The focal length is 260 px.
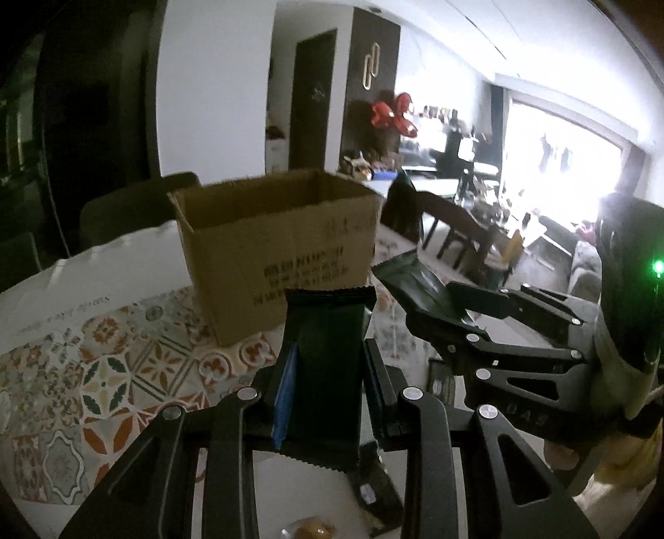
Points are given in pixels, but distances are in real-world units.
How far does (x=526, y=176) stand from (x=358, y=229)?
15.672 feet

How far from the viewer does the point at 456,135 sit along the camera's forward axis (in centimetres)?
292.7

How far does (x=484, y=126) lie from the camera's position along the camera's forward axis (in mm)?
3301

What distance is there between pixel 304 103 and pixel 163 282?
10.618 ft

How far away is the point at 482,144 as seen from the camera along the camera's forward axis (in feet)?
10.80

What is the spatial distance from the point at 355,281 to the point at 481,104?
188.92 inches

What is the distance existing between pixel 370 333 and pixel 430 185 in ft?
10.35

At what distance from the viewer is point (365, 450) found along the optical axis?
19.3cm

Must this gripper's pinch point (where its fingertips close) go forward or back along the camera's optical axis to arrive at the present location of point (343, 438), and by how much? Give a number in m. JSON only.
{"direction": "back", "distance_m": 0.037}

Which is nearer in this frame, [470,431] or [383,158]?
[470,431]

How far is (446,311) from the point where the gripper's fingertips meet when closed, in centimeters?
8.8

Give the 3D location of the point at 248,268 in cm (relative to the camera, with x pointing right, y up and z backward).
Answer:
(-7.7, 1.3, -23.8)

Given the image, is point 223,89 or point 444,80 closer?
point 223,89

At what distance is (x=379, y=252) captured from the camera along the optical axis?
488mm

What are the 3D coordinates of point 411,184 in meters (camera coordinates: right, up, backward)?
(0.250, 0.296, -0.711)

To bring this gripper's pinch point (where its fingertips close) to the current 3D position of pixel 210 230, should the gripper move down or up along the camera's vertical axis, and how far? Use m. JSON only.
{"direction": "up", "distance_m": 0.077}

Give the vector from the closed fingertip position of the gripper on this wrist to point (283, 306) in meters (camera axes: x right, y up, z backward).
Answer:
(-0.054, 0.005, -0.170)

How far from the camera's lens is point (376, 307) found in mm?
360

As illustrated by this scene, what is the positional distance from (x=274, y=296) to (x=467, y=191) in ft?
13.74

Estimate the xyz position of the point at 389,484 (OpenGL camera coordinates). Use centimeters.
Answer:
(5.2, -17.4, -16.3)

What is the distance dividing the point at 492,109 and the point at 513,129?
1.775 feet

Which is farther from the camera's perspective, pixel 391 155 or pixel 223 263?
pixel 391 155

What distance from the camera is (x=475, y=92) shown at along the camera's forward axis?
2.80 meters

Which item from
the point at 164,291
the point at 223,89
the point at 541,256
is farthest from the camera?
the point at 541,256

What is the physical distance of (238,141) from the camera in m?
1.17

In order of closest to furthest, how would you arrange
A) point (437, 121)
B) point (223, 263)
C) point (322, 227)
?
point (223, 263) → point (322, 227) → point (437, 121)

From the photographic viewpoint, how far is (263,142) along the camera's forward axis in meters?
1.26
